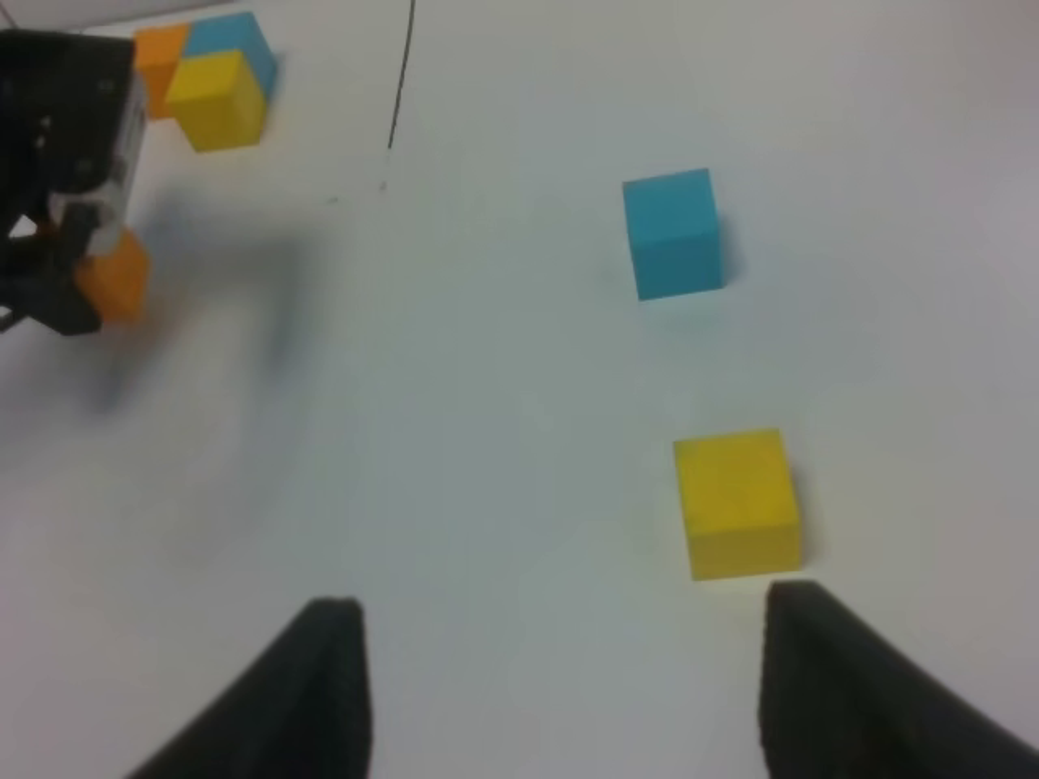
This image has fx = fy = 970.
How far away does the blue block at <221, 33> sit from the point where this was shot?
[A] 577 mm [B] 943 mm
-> [A] 577 mm
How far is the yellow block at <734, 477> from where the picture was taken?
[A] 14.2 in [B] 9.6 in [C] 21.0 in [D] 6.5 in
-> [A] 14.2 in
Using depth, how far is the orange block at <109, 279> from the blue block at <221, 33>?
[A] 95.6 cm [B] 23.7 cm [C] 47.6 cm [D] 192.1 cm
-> [B] 23.7 cm
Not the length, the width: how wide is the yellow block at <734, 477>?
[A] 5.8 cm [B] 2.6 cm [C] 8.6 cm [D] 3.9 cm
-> [D] 3.9 cm
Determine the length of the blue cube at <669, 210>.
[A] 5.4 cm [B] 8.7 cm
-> [A] 5.4 cm
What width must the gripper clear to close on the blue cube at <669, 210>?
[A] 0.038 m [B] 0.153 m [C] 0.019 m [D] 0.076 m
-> [A] 0.038 m
